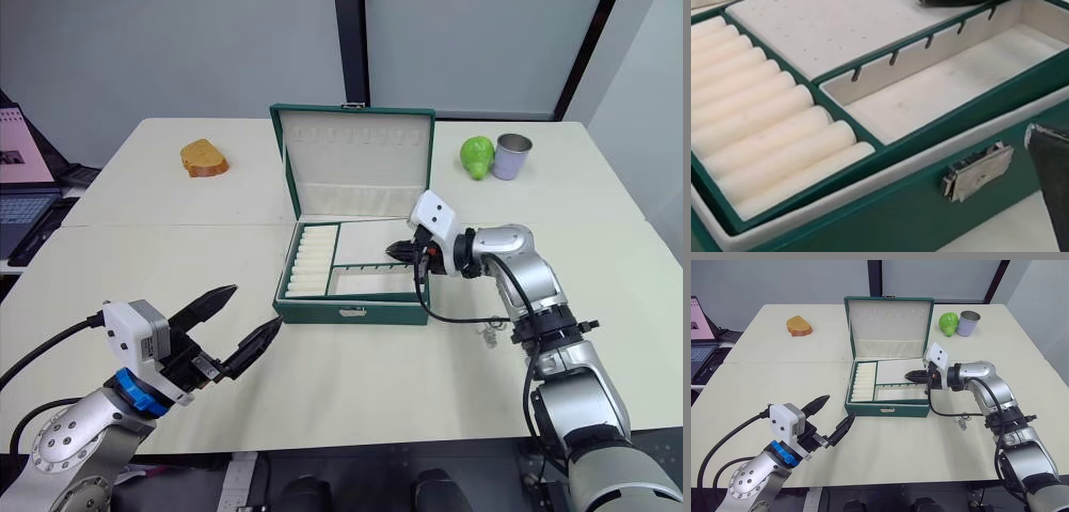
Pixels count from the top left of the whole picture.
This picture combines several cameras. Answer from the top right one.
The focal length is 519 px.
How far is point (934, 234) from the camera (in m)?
0.227
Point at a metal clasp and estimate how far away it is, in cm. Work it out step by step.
Pixel: (977, 170)
Opposite edges: (943, 194), (1010, 147)
Apparent span = √((1010 - 943)² + (194 - 147)²) = 82 px
Physical span ≈ 3.4 cm
Distance from the camera = focal length × physical span / apparent span = 519 × 3.4 / 82 = 21.5 cm
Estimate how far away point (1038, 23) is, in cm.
27.0
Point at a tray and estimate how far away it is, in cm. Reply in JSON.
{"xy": [840, 84], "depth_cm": 24.0}
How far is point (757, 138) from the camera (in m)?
0.210
